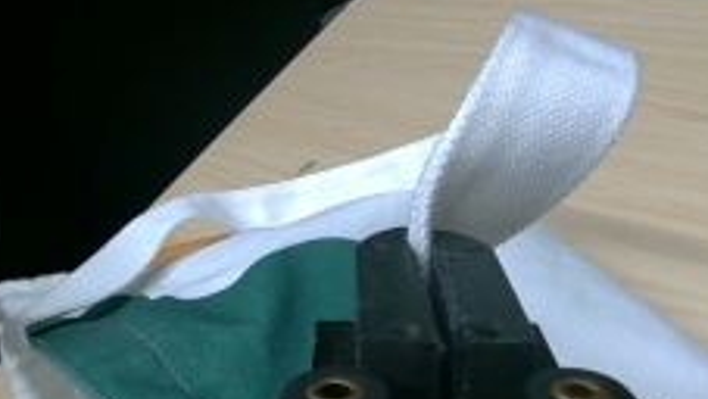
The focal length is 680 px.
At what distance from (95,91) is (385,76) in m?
0.566

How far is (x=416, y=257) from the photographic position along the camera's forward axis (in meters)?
0.107

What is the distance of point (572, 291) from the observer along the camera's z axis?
0.249 m

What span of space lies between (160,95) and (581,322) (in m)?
0.886

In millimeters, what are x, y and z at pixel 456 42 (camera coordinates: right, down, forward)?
(77, -117, 514)

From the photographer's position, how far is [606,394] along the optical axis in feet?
0.226

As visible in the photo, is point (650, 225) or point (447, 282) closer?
point (447, 282)

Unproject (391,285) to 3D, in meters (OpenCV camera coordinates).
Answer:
(0.005, 0.012, 0.091)

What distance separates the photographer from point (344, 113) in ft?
1.662

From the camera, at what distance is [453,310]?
82 millimetres

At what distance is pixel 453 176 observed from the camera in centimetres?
11.6

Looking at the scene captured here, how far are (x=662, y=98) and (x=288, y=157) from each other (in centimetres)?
24.9

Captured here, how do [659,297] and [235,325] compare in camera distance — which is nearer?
[235,325]

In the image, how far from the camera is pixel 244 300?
0.224 meters

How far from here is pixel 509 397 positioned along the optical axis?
2.94 inches

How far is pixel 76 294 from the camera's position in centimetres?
27.9

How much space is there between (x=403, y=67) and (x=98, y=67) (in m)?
0.577

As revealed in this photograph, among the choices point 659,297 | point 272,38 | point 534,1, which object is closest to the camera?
point 659,297

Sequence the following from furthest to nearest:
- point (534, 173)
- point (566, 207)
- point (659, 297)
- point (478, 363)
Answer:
point (566, 207) > point (659, 297) > point (534, 173) > point (478, 363)

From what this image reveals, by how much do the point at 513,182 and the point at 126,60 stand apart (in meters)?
0.938

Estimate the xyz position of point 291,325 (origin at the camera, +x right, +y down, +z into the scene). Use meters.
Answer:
(-0.020, 0.041, 0.218)

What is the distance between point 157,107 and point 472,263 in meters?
0.985
